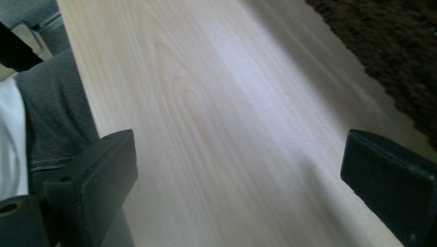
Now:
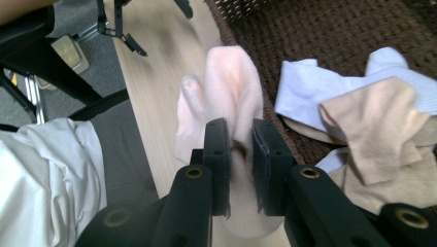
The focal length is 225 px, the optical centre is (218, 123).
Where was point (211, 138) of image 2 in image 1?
on the gripper
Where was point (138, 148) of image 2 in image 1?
[85, 106]
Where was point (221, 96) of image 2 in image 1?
moved
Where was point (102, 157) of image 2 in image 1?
[24, 121]
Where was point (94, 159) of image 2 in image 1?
[10, 124]
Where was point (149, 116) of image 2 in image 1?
[88, 28]
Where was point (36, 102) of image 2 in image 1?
out of view
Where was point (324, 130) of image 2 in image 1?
out of view
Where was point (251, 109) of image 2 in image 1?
moved
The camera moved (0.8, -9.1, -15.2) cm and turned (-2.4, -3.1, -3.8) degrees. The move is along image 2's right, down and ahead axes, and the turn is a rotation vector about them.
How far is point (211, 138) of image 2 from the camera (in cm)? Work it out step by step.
In image 1: it moves with the camera, so can't triangulate
Estimated depth ≈ 8.7 cm
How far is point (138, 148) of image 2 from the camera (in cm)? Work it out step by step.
In image 1: (85, 106)
Lens distortion: small
Corrected for the turn = (85, 106) rotated by (2.4, 3.1, 3.8) degrees = (102, 89)
Disparity in y = 89 - 148 = -59 px
Pixels from centre = 89 - 123 = -34 px
Depth = (focal length · move down - pixels from centre · move ahead) / disparity = (225 · (-9.1) - (-34) · (-15.2)) / (-59) = (-2047.5 - 516.8) / (-59) = -2564.3 / (-59) = 43.5 cm
